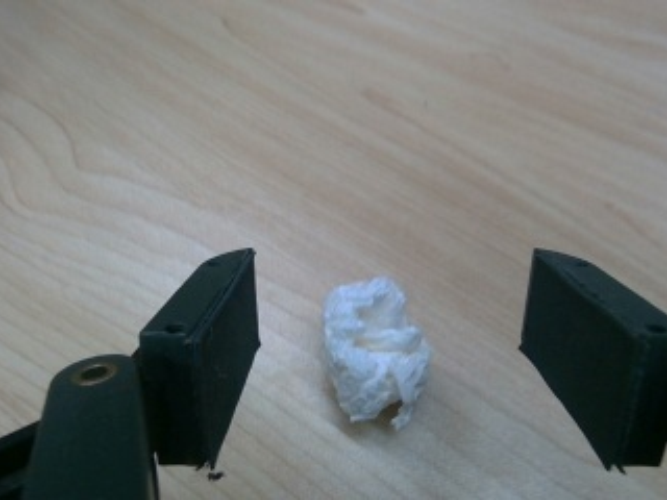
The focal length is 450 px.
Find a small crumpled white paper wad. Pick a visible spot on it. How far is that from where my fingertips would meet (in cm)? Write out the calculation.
Where the fingertips would meet: pixel (389, 276), depth ≈ 11.2 cm
Small crumpled white paper wad: pixel (378, 353), depth ≈ 12.7 cm
Ahead = object depth - fingertip depth = 12.7 - 11.2 = 1.5 cm
Right of the fingertips ≈ -0.2 cm
Down from the fingertips ≈ 2.3 cm
Straight-line distance = sqrt(ahead^2 + right^2 + down^2) = sqrt(1.5^2 + (-0.2)^2 + 2.3^2) = 2.8 cm
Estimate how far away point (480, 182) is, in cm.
18.8
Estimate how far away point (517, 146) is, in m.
0.198
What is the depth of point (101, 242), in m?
0.169
